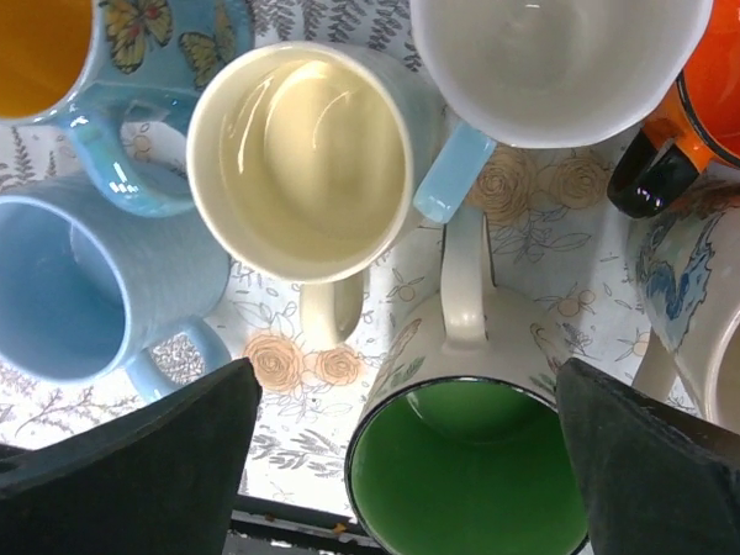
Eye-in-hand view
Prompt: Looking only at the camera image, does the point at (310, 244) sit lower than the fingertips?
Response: No.

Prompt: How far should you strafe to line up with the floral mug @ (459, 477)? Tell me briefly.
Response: Something like 2.7cm to the right.

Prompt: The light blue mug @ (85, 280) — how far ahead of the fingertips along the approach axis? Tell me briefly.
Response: The light blue mug @ (85, 280) is 13.1cm ahead.

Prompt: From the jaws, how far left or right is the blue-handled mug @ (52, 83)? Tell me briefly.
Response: 14.8cm to the left, approximately.

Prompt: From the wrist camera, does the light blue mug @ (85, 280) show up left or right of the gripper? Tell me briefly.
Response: The answer is left.

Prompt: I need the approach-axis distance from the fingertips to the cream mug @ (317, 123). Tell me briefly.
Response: Approx. 16.6cm.

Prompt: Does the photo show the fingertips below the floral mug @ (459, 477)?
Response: No.

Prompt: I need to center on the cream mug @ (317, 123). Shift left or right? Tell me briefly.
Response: Left, judging by the image.

